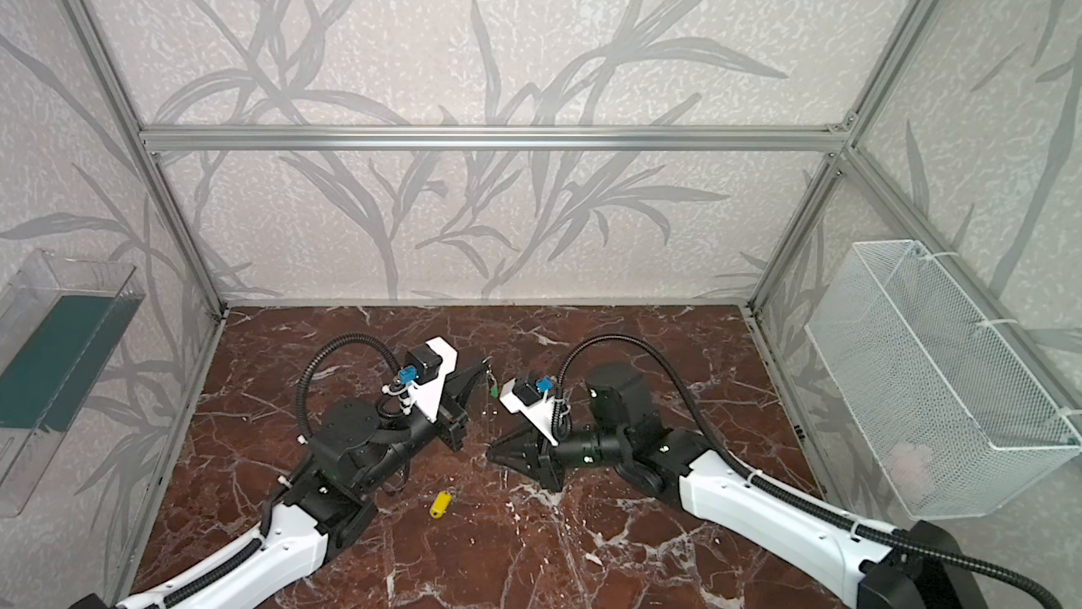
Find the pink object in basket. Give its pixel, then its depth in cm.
(913, 470), 74.5 cm
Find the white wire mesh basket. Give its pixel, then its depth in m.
(950, 441), 0.771 m
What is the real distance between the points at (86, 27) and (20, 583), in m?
0.763
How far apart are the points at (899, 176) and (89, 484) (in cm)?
134.8
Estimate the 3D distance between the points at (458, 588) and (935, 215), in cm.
89.1
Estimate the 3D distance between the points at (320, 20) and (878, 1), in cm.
81.6
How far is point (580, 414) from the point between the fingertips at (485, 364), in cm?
13.2
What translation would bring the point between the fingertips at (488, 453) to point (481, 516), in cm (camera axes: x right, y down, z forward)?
-0.4, 13.2, 16.4
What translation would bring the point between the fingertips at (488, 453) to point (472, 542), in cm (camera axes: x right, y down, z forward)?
-2.0, 16.5, 13.8
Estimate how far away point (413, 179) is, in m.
1.050
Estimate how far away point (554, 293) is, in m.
1.265
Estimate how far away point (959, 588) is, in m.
0.444
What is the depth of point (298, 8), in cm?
83.1
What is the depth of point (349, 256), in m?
1.186
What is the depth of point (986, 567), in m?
0.414
